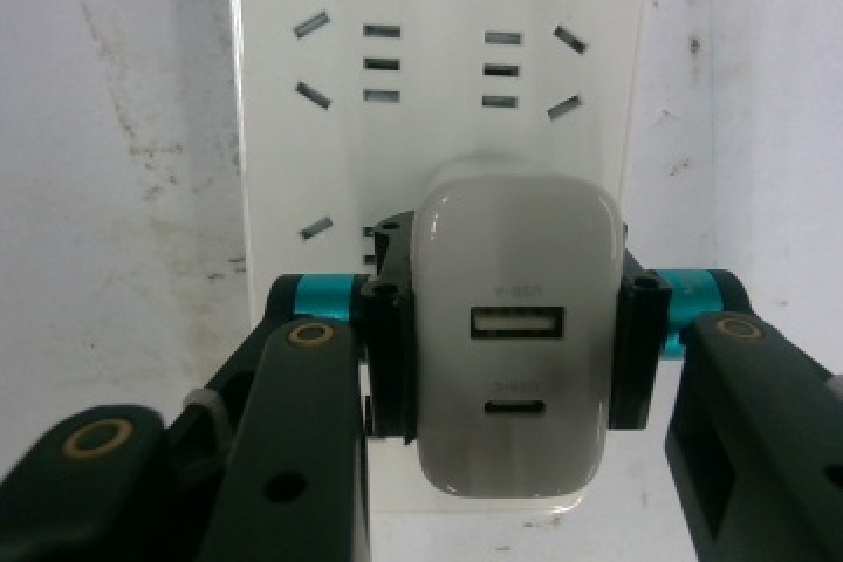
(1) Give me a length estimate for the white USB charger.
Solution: 4.3 centimeters
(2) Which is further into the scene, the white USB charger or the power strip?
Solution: the power strip
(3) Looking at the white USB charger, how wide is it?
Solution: 2.4 centimeters
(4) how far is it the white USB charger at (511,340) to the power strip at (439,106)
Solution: 6.5 centimeters
